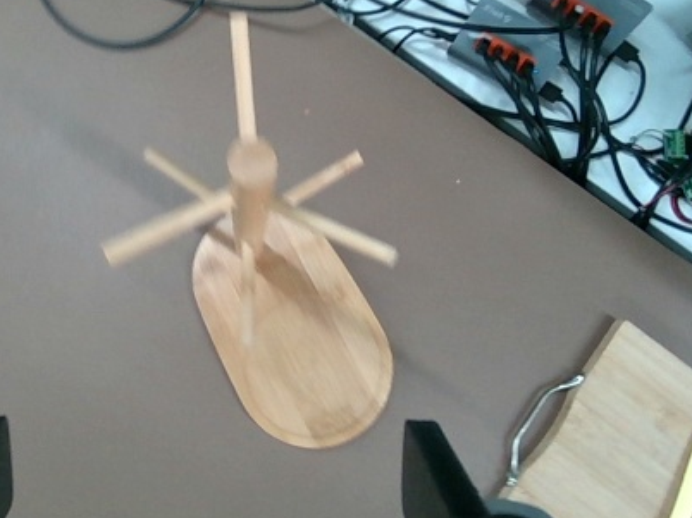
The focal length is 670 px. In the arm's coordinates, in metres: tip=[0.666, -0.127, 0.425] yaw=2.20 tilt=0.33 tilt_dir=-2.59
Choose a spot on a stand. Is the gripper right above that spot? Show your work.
Stand: at (286, 326)
Spot straight below the gripper: (227, 392)
Gap right in the picture: about 0.052 m
Gap up in the picture: about 0.056 m
Picture right, in the arm's axes = (cos(yaw), sin(yaw)) = (cos(2.20), sin(2.20)) = (-0.589, 0.808)
Picture up, in the arm's axes = (-sin(yaw), cos(yaw)) = (-0.808, -0.589)
Move = gap right * picture right + gap up * picture up = 0.052 * (-0.589, 0.808) + 0.056 * (-0.808, -0.589) = (-0.076, 0.009) m
Target = tip + move = (0.666, -0.127) + (-0.076, 0.009) = (0.590, -0.118) m
Length of the move = sqrt((-0.076)^2 + 0.009^2) = 0.077 m
Lined up (within 0.02 m)? 0.077 >= 0.02, so no
